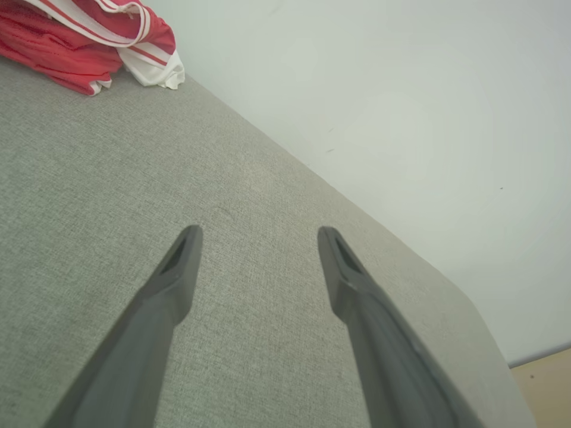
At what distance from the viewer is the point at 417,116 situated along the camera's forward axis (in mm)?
629

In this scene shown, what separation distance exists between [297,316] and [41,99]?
25.4 centimetres

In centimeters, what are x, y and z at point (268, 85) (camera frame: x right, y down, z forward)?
(-3.4, -25.7, 57.5)

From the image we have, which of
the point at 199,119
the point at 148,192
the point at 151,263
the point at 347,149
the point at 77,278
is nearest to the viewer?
the point at 77,278

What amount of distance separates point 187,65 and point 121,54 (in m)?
0.34

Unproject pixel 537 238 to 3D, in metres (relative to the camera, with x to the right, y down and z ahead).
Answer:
(0.681, 0.065, 0.853)

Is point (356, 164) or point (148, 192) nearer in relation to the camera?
point (148, 192)

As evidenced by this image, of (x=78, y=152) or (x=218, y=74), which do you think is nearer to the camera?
(x=78, y=152)

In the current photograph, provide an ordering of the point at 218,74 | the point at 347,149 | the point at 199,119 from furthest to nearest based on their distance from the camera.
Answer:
the point at 347,149 > the point at 218,74 > the point at 199,119

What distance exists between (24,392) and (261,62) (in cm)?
57.6

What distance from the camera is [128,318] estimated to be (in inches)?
2.54

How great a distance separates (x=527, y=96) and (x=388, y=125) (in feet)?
0.89

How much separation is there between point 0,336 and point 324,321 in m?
0.22

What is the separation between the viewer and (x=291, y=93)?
1.924 ft

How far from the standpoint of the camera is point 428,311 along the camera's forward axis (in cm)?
42.9

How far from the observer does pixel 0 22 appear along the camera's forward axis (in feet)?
0.52

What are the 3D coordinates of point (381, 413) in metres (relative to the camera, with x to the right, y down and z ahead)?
(0.021, 0.044, 0.068)

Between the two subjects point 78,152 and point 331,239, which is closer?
point 331,239

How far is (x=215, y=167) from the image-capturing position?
0.899 ft

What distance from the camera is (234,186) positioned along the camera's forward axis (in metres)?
0.28

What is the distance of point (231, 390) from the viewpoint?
17.2 cm

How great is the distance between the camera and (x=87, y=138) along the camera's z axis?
193 mm

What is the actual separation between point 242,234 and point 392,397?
0.19 metres
